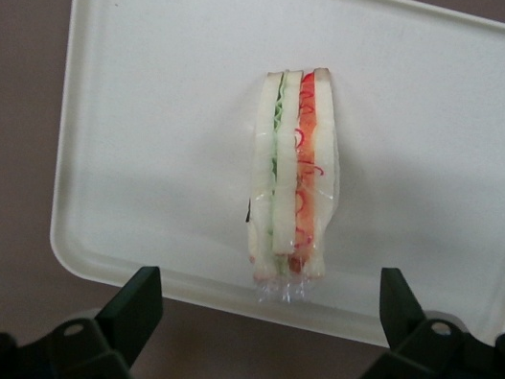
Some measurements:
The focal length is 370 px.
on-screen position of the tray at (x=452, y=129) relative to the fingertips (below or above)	above
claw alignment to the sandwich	1 cm to the right, then 3 cm up
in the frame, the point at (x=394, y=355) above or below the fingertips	below
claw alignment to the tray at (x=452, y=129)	13 cm to the right, then 5 cm up
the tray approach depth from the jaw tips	12 cm
